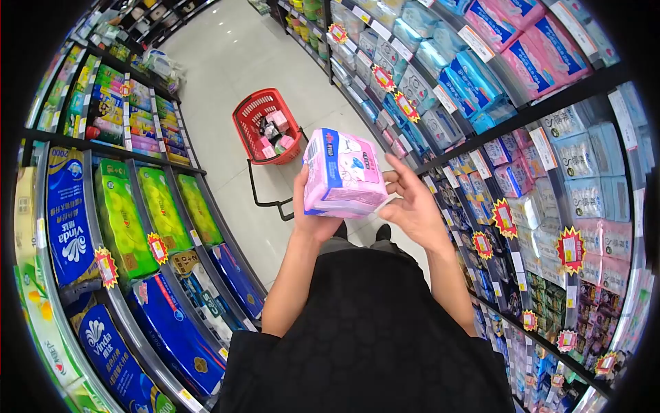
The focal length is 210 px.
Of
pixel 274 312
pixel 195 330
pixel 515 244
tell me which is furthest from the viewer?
pixel 195 330

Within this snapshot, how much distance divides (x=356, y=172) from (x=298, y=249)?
0.165 metres

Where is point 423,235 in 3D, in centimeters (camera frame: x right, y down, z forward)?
(11.7, 2.0, 26.9)

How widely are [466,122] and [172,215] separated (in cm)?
138.5

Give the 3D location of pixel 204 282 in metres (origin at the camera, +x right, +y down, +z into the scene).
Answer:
(-0.692, 0.324, 0.921)

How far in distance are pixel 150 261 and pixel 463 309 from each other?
1.059m

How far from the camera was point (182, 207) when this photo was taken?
1021 mm

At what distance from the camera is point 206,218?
47.80 inches

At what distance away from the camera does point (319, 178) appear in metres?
0.254

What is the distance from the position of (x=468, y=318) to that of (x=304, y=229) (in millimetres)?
334

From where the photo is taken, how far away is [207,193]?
1.382 meters

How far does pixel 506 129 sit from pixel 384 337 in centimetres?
52.2

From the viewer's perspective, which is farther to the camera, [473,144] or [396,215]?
[473,144]

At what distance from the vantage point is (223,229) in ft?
4.455

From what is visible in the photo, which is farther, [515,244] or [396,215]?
[515,244]

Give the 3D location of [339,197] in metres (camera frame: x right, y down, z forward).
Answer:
(0.004, -0.028, 0.261)

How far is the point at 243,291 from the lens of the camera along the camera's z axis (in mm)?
1150

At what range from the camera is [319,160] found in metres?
0.260

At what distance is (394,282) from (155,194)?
3.902 feet

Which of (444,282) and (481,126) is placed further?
(481,126)

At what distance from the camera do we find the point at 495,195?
54.2cm

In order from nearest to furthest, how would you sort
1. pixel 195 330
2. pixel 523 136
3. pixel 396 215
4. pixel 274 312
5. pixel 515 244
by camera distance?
pixel 396 215, pixel 274 312, pixel 523 136, pixel 515 244, pixel 195 330

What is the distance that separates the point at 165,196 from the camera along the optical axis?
35.30 inches
